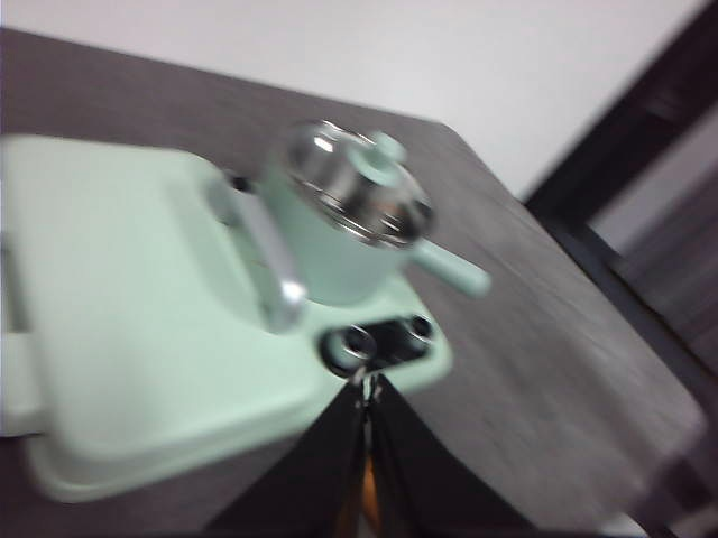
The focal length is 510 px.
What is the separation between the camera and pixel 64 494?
10.69 inches

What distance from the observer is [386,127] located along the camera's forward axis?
967 mm

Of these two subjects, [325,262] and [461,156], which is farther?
[461,156]

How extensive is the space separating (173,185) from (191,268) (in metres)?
0.09

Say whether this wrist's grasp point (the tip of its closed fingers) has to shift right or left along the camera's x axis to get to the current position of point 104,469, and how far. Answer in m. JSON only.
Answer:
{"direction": "left", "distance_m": 0.135}

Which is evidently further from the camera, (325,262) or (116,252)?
(325,262)

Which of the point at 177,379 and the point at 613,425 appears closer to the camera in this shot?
the point at 177,379

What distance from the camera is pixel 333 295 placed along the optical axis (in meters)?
0.44

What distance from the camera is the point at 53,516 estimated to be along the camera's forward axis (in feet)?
0.97

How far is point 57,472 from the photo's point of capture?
0.26 meters

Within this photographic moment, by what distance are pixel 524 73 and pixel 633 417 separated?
2.649ft

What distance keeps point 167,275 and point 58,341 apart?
0.08 meters

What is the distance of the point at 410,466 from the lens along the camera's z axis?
81mm

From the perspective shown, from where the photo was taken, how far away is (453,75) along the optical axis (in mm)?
1055

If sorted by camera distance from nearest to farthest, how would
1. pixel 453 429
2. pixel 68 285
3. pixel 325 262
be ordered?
pixel 68 285
pixel 325 262
pixel 453 429

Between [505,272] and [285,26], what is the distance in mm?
506

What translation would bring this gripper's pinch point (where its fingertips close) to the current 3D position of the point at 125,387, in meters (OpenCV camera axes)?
(-0.132, 0.034, 0.154)

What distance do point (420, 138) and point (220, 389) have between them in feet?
2.66

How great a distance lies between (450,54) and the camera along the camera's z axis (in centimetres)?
100.2

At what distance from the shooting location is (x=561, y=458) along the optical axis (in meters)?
0.57

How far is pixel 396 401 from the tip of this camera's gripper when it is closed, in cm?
1.9

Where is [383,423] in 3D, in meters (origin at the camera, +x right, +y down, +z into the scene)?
(0.003, 0.029, 0.096)

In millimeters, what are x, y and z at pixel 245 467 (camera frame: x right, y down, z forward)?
(-89, 145, 373)

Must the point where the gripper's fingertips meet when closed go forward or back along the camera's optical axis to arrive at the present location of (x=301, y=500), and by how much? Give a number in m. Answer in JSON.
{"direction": "back", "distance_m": 0.050}

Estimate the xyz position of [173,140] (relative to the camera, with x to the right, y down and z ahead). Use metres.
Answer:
(-0.225, -0.150, 0.594)

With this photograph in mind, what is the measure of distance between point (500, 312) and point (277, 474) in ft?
2.21

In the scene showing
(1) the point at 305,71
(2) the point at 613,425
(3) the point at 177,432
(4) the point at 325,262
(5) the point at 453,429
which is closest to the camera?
(3) the point at 177,432
